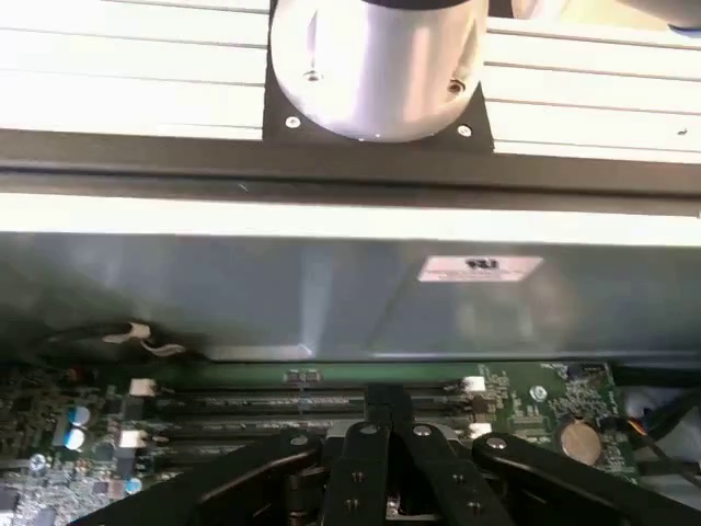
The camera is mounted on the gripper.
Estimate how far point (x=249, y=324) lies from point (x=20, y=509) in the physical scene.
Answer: roughly 12.2 cm
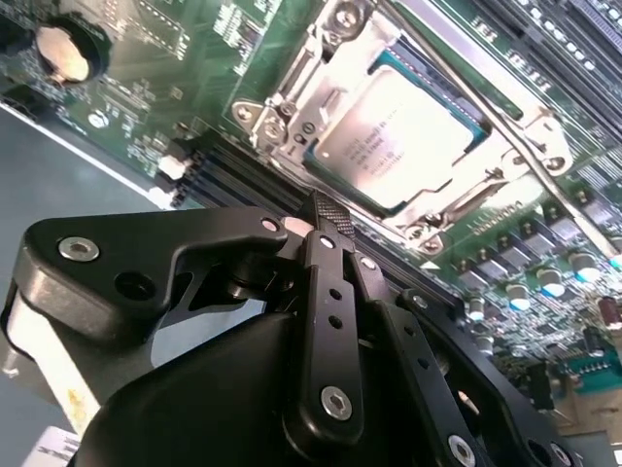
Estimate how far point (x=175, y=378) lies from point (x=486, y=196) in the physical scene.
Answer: roughly 11.9 cm
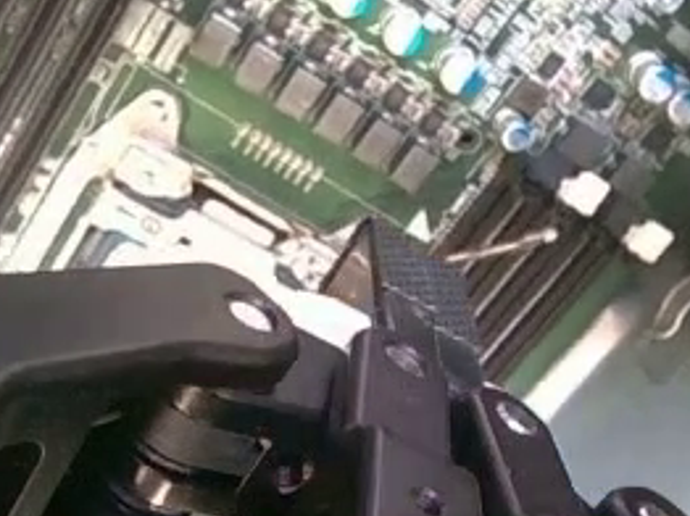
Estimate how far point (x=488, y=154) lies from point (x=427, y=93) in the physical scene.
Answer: roughly 2.1 cm
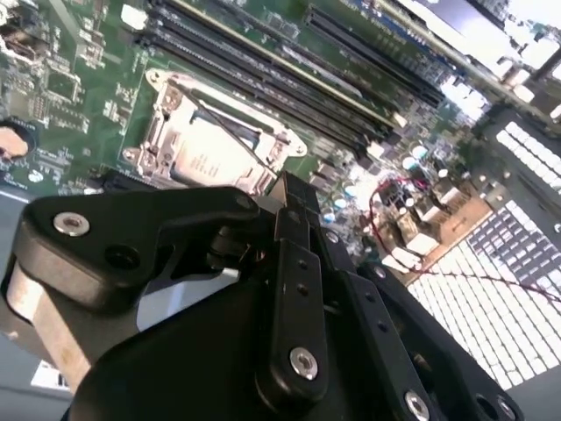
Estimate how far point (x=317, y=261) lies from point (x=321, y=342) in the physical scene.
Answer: roughly 3.0 cm
